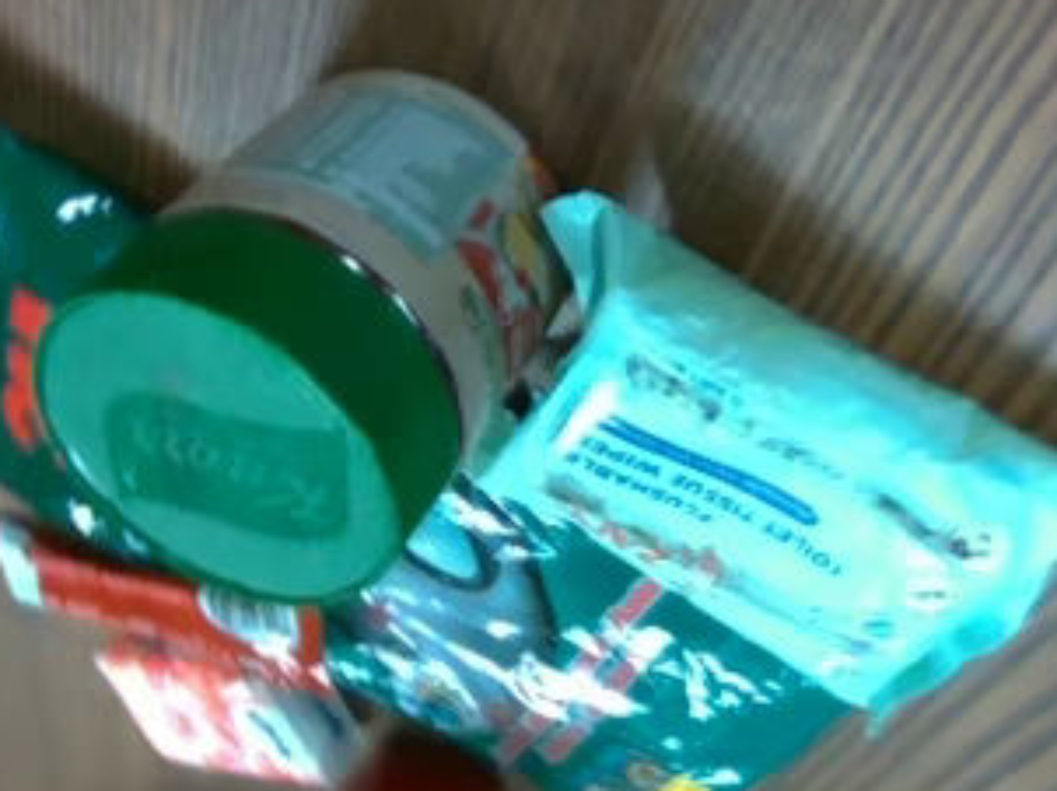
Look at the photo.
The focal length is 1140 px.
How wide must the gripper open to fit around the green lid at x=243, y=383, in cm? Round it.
6
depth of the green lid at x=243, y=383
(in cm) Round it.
17
